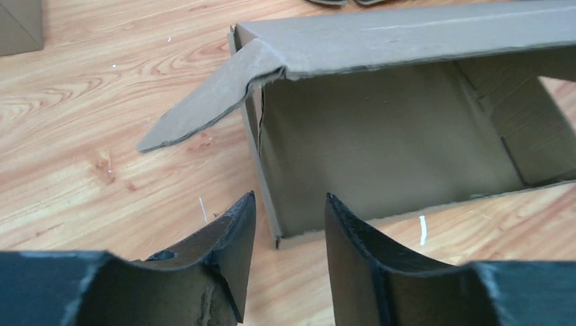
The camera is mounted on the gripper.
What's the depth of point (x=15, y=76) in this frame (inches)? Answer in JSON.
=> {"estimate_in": 11.3}
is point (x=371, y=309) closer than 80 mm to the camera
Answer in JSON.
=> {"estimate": true}
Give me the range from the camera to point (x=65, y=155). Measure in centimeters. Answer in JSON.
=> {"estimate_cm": 26.0}
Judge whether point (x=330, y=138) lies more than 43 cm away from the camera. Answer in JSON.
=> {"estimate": false}
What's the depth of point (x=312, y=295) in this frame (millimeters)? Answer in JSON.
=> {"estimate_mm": 232}
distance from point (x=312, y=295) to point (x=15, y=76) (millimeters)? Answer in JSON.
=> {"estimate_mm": 352}
